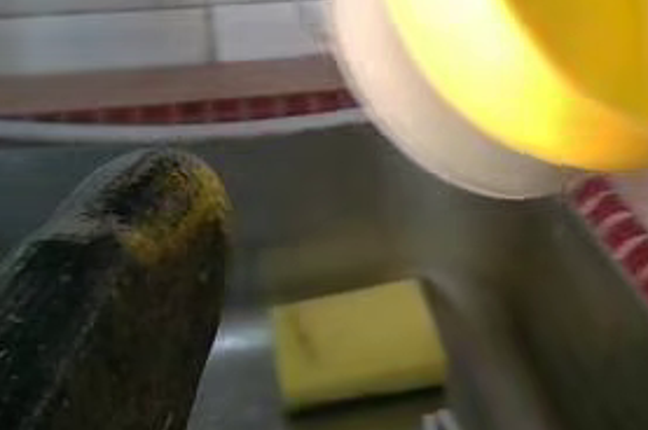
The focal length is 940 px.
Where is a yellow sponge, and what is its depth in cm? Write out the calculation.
Position in the image: (359, 344)
Opposite edges: (276, 359), (435, 330)
Apparent size = √((435 - 276)² + (359 - 330)²) = 162 px
True size ≈ 9.2 cm
Depth = focal length × true size / apparent size = 940 × 9.2 / 162 = 53.4 cm
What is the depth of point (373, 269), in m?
0.574
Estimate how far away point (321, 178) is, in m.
0.542
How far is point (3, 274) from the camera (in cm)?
7.2
